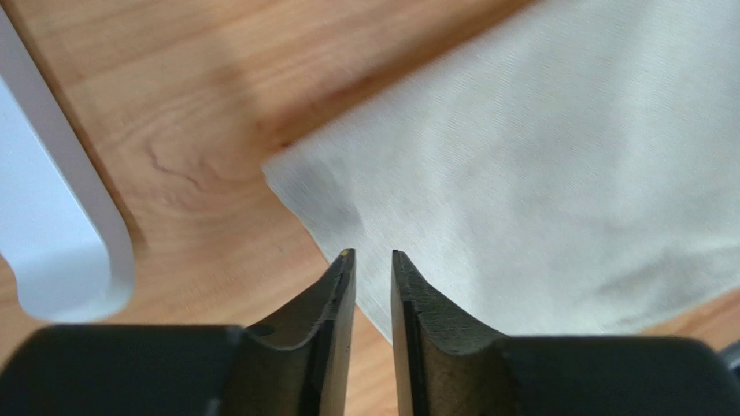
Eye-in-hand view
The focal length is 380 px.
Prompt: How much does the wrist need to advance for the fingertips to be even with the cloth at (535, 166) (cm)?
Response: ~6.4 centimetres

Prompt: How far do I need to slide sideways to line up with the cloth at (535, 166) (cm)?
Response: right 8.4 centimetres

